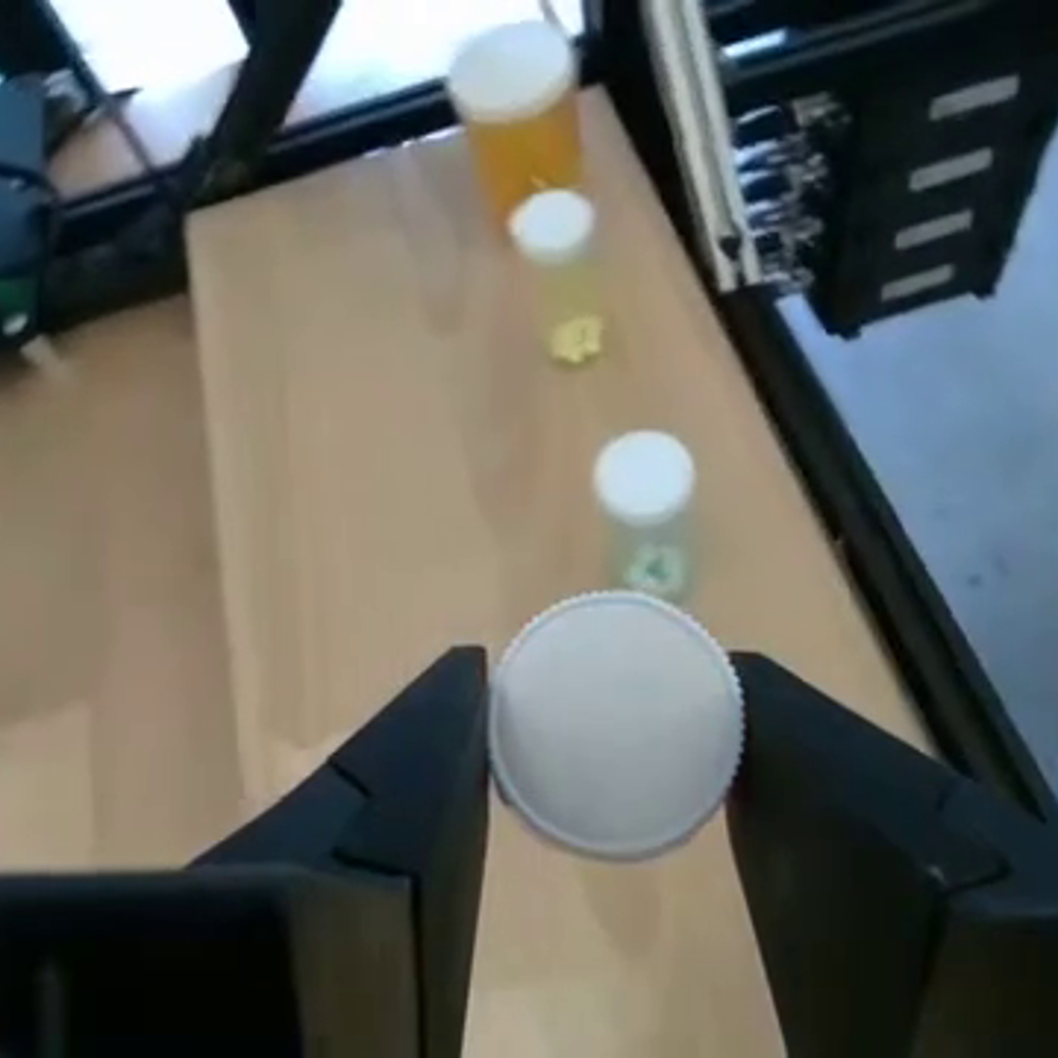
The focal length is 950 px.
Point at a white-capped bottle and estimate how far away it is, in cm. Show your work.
Location: (615, 721)
Endpoints: (615, 592), (615, 859)
Size in the image = 859 - 592 = 267 px
Actual size ≈ 2.7 cm
Distance = focal length · actual size / size in the image = 950 · 2.7 / 267 = 9.6 cm
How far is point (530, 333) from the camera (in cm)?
36.4
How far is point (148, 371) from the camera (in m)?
0.450
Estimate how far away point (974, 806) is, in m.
0.069
